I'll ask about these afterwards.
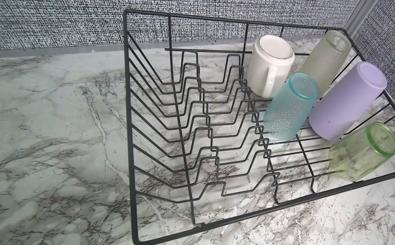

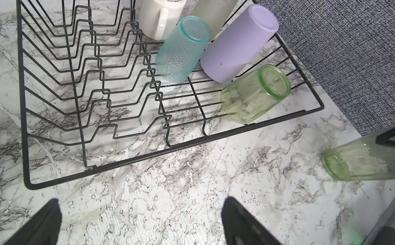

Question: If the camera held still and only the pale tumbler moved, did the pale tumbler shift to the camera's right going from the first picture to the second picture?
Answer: No

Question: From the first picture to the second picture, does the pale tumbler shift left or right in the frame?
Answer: Left

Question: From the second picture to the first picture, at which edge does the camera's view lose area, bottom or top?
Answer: Bottom

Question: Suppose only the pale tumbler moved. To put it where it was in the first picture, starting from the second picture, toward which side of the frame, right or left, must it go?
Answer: Right

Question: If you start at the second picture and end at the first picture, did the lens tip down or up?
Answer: Up

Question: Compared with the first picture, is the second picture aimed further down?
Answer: Yes

